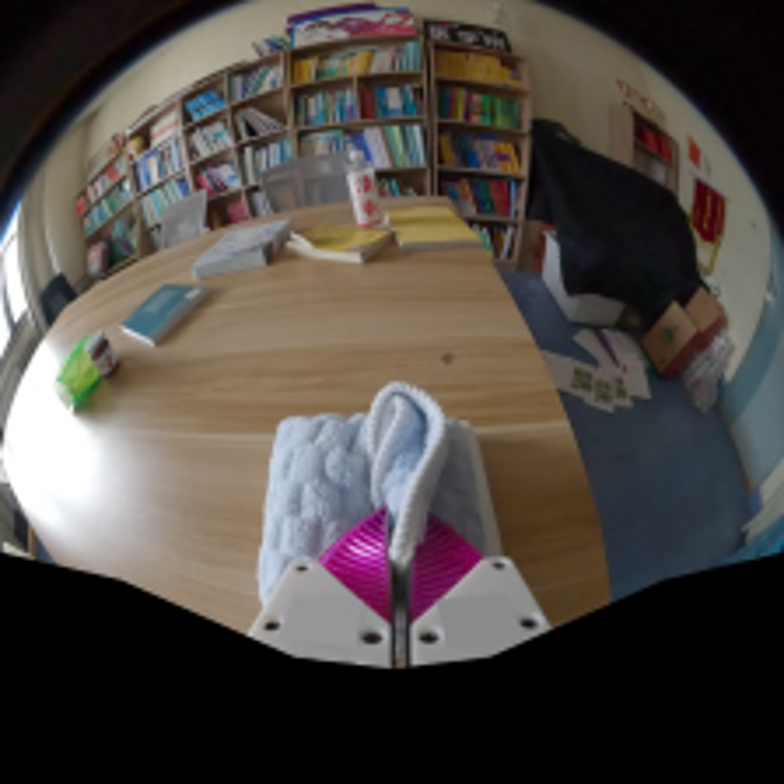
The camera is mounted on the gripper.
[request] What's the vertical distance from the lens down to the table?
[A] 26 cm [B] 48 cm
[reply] [A] 26 cm
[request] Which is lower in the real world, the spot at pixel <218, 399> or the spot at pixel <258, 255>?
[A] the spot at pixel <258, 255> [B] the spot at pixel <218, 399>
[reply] [B] the spot at pixel <218, 399>
